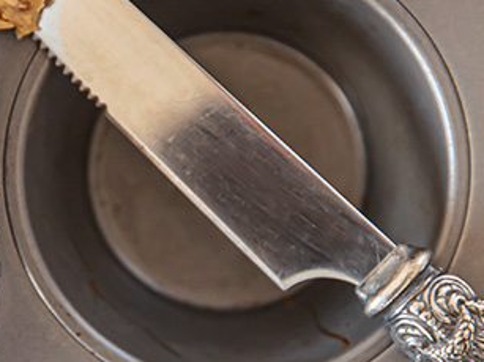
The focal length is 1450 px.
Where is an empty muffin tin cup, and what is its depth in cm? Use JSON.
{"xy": [308, 101], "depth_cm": 25.1}
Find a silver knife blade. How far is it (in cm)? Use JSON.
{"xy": [202, 132], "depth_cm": 22.3}
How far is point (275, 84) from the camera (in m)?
0.251
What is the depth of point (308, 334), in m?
0.238
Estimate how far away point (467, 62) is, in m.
0.226
